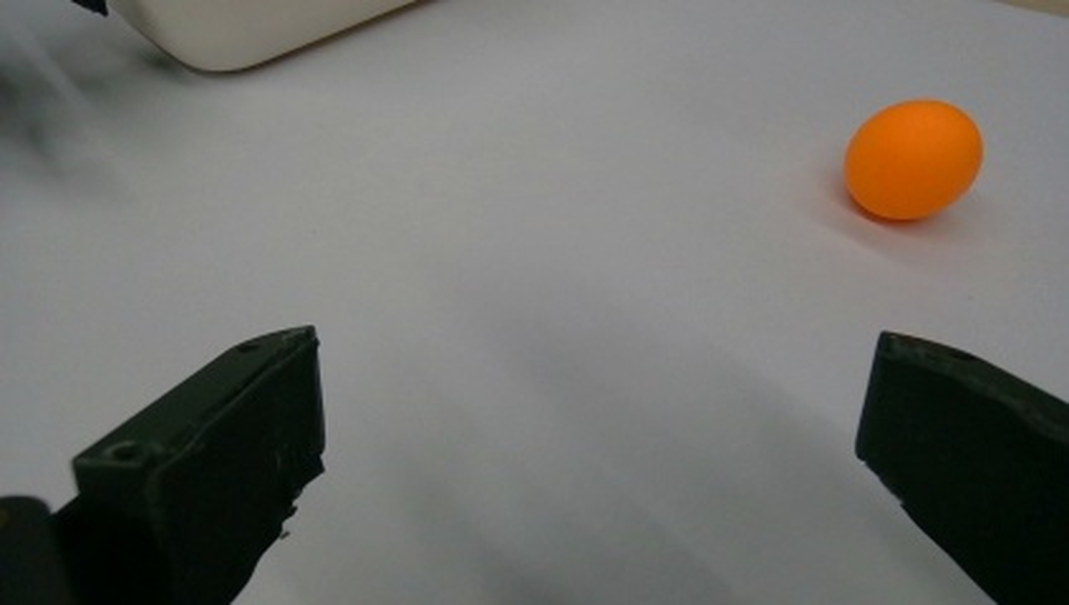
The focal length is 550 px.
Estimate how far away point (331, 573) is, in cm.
13.0
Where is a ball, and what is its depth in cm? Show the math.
Position in the image: (916, 157)
Opposite edges: (912, 102), (912, 220)
Apparent size = 220 - 102 = 118 px
True size ≈ 3.9 cm
Depth = focal length * true size / apparent size = 550 * 3.9 / 118 = 18.2 cm
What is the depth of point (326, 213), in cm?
21.6
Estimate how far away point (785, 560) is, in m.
0.126
